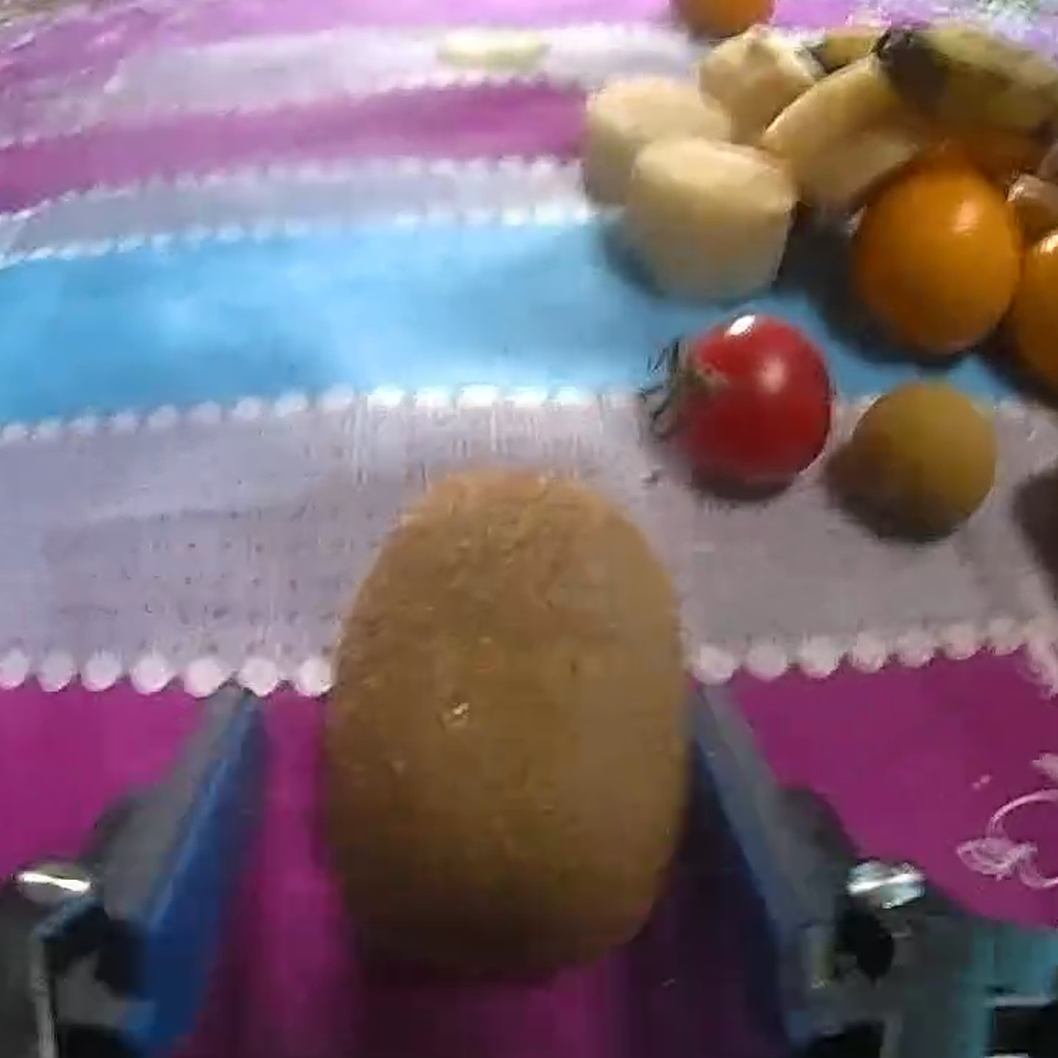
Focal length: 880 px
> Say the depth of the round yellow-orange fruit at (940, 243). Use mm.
149 millimeters.
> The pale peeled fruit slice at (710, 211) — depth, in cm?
16.5 centimeters.
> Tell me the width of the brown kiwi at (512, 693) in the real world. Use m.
0.042 meters.
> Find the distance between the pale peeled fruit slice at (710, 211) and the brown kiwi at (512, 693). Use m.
0.116 meters.
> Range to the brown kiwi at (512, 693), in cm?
9.2 centimeters.
